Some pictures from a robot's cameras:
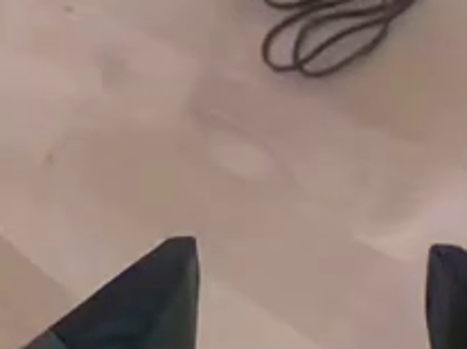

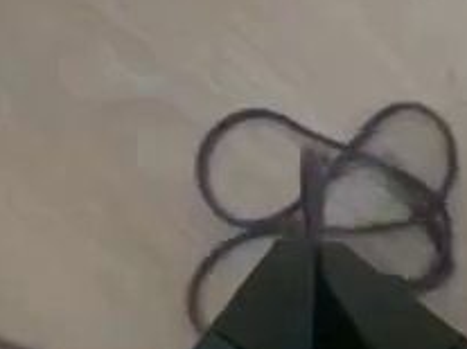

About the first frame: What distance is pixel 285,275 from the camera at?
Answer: about 327mm
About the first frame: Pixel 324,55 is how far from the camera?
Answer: about 352mm
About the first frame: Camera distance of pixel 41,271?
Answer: about 391mm
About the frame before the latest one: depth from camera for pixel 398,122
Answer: about 324mm
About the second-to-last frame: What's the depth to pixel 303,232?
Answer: about 329mm
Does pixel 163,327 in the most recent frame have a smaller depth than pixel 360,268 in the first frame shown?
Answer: yes
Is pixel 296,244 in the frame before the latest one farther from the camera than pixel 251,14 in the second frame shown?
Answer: yes
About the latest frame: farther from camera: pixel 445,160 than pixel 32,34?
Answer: no
